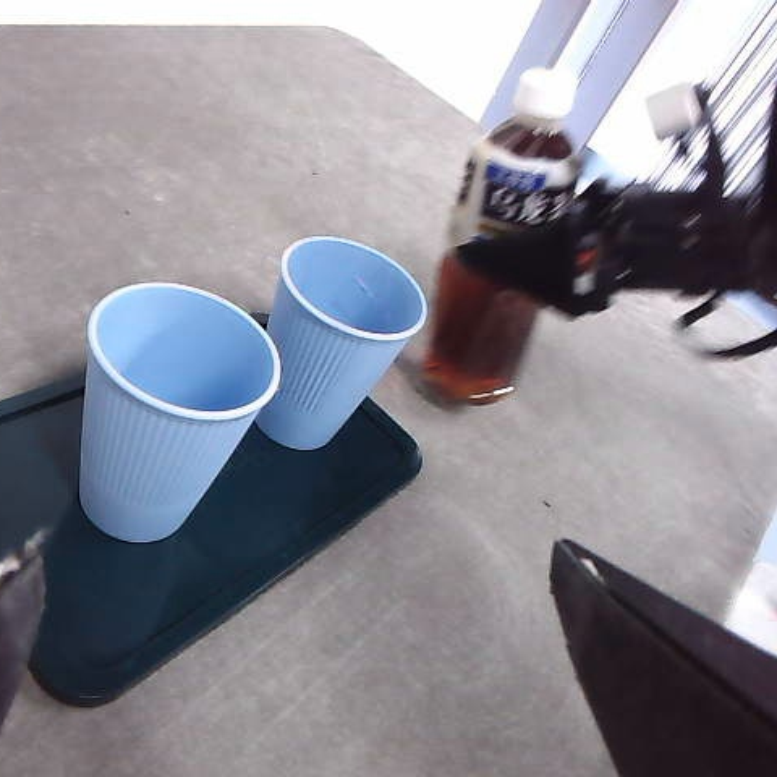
Query: At which pixel can you see a dark bottle, and how far away, in mm? If something is missing from the image, reply 'unknown'.
Result: 481,324, 496 millimetres
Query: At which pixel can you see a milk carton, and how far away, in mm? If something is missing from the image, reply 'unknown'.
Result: unknown
